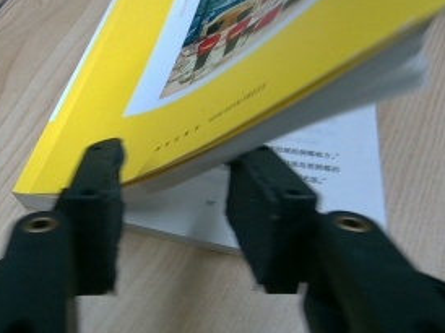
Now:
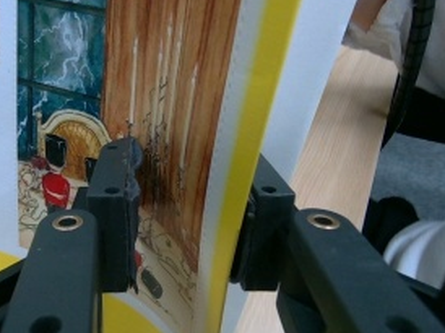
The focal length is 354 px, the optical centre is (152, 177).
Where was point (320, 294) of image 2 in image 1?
on the gripper
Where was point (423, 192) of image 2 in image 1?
out of view
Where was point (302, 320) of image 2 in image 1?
on the gripper
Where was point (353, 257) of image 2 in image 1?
on the gripper
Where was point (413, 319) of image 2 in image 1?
on the gripper
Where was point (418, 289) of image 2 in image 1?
on the gripper
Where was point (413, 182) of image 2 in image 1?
out of view
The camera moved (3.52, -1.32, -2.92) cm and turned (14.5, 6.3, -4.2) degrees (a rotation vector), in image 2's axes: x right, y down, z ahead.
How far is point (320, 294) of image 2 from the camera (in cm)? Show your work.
Same point in image 1: it moves with the camera, so can't triangulate
Depth by eye ≈ 6.2 cm
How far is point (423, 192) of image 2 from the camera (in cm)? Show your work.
Same point in image 1: out of view, so can't triangulate
Depth by eye ≈ 120.8 cm
